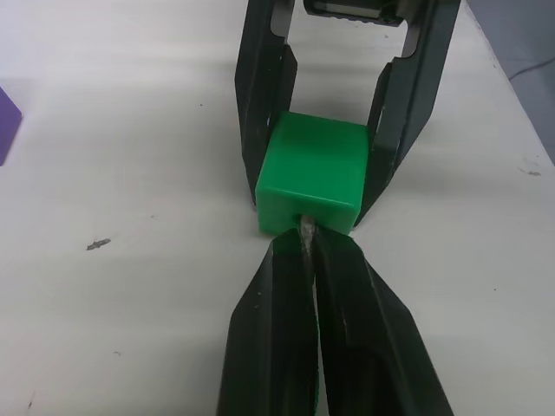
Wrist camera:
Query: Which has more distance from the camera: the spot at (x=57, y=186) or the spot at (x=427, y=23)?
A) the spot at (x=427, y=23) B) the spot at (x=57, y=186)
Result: B)
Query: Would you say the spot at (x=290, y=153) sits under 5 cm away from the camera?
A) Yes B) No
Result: B)
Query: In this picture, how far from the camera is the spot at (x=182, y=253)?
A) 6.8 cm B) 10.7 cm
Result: B)
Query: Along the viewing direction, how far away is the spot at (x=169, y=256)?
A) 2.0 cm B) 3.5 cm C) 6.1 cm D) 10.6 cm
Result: D)
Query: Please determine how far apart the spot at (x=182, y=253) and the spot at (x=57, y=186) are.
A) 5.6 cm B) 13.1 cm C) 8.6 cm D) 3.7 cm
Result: A)
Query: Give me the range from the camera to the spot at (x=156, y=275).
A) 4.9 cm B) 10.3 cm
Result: B)
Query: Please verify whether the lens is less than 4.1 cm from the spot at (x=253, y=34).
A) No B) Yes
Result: A)
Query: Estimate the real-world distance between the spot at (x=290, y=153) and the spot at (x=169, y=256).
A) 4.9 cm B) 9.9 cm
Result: A)
